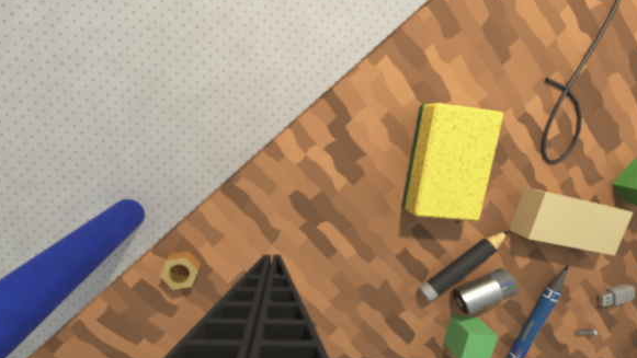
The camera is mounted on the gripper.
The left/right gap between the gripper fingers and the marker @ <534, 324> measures 0.241 m to the right.
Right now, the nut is 0.192 m from the gripper tips.
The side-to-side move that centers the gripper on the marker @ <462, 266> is 0.154 m to the right.
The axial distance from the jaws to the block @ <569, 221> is 0.172 m.
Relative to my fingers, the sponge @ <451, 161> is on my right.
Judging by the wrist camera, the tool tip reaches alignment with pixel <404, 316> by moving down.
